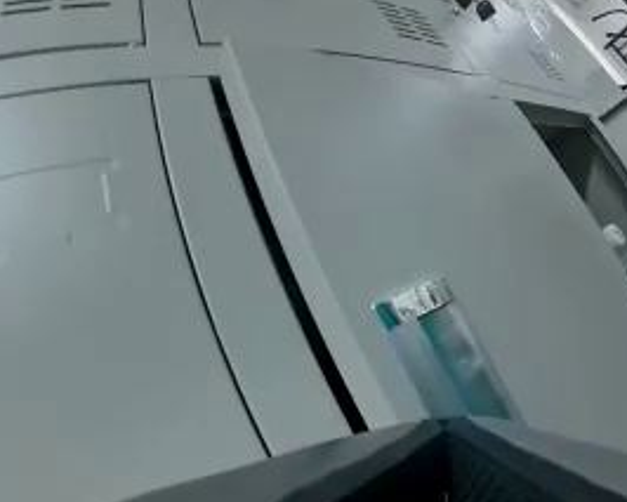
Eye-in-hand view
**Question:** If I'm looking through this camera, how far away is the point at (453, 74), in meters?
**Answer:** It's roughly 0.284 meters from the lens.

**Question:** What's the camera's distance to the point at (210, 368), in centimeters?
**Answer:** Maybe 12.3 centimeters.

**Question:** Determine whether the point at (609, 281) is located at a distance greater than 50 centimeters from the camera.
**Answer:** no

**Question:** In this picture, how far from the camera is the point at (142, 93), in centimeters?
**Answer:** Around 16.7 centimeters.

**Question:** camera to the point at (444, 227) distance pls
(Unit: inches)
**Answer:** That's 7.3 inches.

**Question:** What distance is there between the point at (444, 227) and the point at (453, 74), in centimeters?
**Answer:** Roughly 18.6 centimeters in a straight line.

